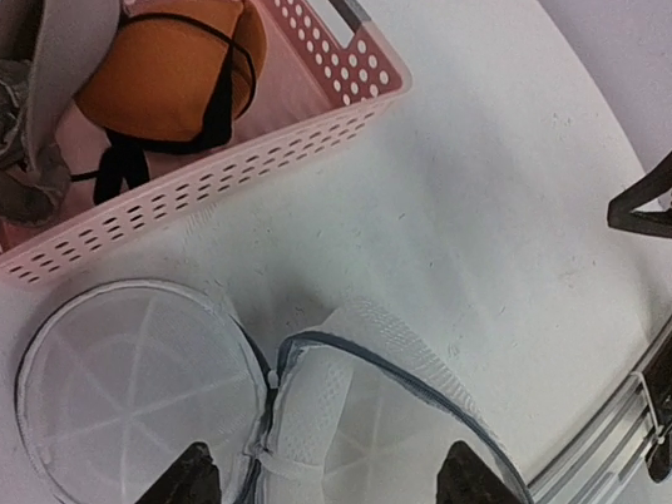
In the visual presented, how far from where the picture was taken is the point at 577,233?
1.309 feet

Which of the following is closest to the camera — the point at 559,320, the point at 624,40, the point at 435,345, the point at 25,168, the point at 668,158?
the point at 668,158

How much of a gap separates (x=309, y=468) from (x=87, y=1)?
0.269m

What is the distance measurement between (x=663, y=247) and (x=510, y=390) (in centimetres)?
35.4

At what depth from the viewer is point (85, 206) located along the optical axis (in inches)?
9.82

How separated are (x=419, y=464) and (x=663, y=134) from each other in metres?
0.557

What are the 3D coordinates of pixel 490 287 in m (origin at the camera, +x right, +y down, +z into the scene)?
(0.129, 0.030, 0.341)

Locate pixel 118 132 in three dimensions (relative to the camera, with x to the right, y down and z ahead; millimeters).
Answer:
(-148, -81, 258)

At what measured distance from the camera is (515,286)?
1.149 ft

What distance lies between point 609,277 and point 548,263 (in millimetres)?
103

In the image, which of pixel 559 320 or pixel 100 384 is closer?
pixel 100 384

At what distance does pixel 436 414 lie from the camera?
29.3cm

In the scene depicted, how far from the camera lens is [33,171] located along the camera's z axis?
19.2cm

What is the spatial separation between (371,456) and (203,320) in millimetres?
146

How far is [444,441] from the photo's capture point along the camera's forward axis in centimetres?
28.9

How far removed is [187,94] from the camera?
24.4 centimetres

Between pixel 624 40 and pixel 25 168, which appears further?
pixel 624 40

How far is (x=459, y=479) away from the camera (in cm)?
7.9

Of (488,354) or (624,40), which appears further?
(624,40)

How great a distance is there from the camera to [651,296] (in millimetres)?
425

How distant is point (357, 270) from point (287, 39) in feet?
0.683

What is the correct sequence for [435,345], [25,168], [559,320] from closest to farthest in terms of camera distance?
[25,168] → [435,345] → [559,320]

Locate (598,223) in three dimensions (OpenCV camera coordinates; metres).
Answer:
(0.294, -0.031, 0.418)
